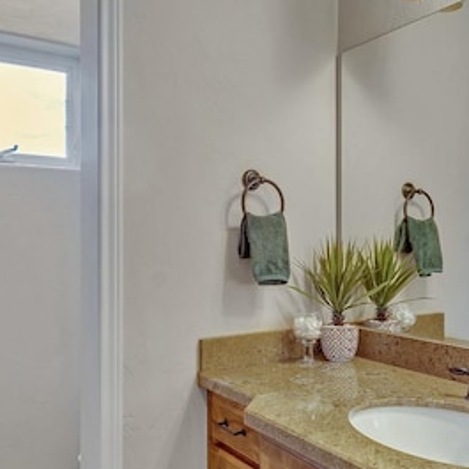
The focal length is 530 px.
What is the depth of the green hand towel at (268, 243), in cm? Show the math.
Edges: (265, 214), (265, 285)
Actual span ~ 21.2 cm
Apparent span = 285 - 214 = 71 px
Distance = focal length * actual span / apparent span = 530 * 21.2 / 71 = 158.3 cm
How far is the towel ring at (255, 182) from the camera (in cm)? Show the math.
Edges: (241, 198), (284, 198)
Actual span ~ 13.4 cm
Apparent span = 284 - 241 = 43 px
Distance = focal length * actual span / apparent span = 530 * 13.4 / 43 = 165.2 cm
